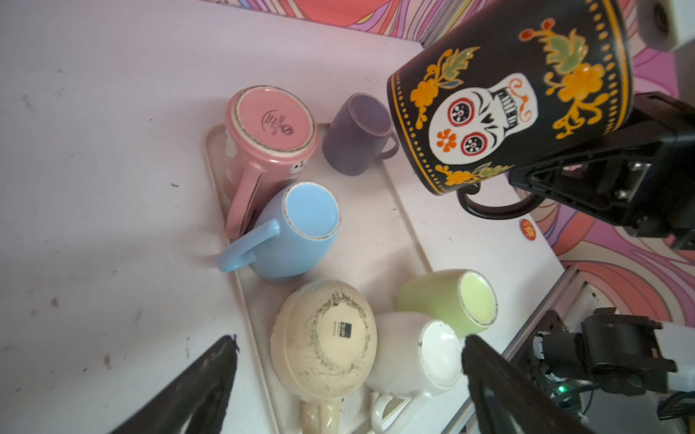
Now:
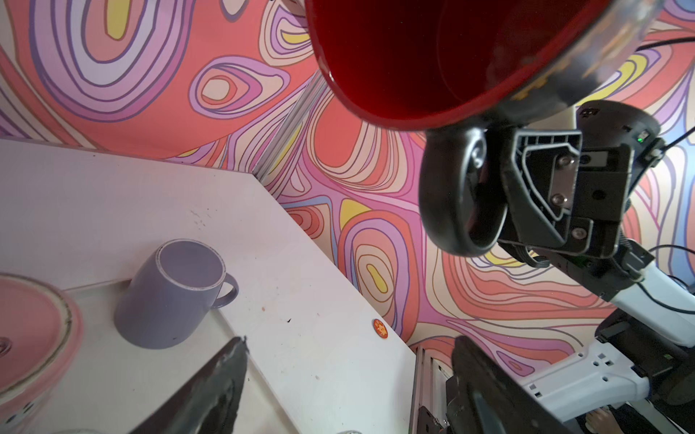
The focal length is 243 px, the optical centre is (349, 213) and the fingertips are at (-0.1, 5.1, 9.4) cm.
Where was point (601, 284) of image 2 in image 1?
out of view
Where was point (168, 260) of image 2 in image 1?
[355, 108]
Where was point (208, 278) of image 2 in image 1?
[381, 126]
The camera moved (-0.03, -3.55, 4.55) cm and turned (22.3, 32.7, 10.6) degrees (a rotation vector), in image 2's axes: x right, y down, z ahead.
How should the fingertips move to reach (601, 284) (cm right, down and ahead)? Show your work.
Same point in image 1: out of view, so can't triangulate
Depth ≈ 21.9 cm
Right of the camera ≈ 22.8 cm
Down from the camera ≈ 6.0 cm
From the fingertips = (right, down, depth) − fingertips = (22.8, 6.0, 21.9) − (-0.1, 5.1, 9.4) = (22.9, 0.9, 12.5) cm
Between the fingers? no
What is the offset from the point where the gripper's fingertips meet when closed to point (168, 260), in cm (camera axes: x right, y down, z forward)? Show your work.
Same point in image 1: (355, 108)
Lens distortion: small, but non-square pixels can throw off triangulation
Depth ≈ 26.5 cm
Right of the camera ≈ -19.8 cm
Down from the camera ≈ 4.8 cm
From the fingertips = (right, down, depth) − fingertips = (-19.8, 4.8, 26.5) − (-0.1, 5.1, 9.4) = (-19.7, -0.3, 17.1) cm
Between the fingers? no
